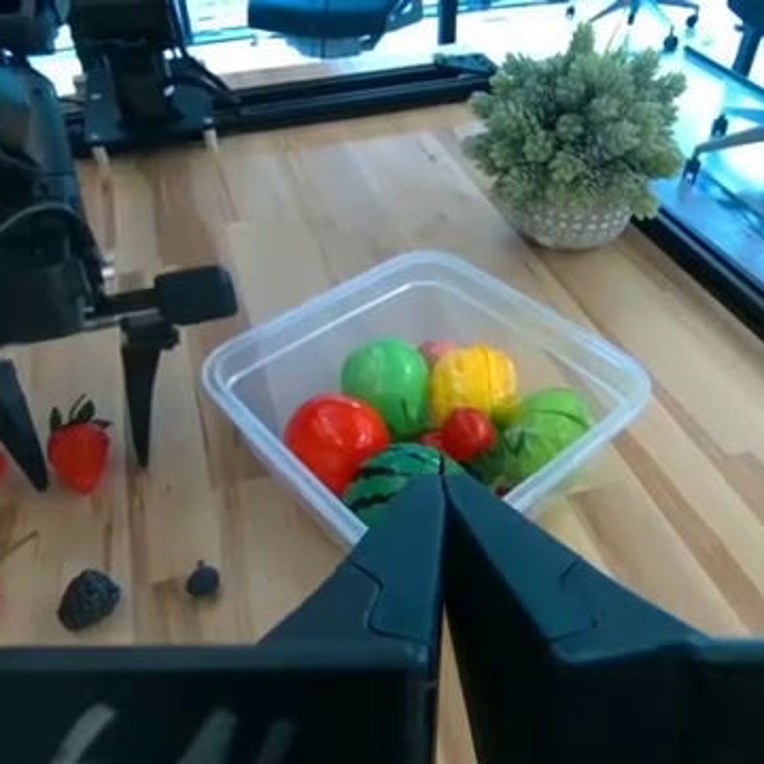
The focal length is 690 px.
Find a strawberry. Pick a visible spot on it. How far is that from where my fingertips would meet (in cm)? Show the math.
Where the fingertips would meet: pixel (444, 504), depth ≈ 10.9 cm
Strawberry: pixel (77, 450), depth ≈ 36.6 cm
Forward = object depth − fingertip depth = 36.6 − 10.9 = 25.7 cm
Right of the fingertips ≈ -17.0 cm
Down from the fingertips ≈ 1.6 cm
Straight-line distance = √(forward² + right² + down²) = √(25.7² + (-17.0)² + 1.6²) = 30.9 cm
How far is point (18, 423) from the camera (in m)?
0.344
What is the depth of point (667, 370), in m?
0.436
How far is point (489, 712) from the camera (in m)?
0.077
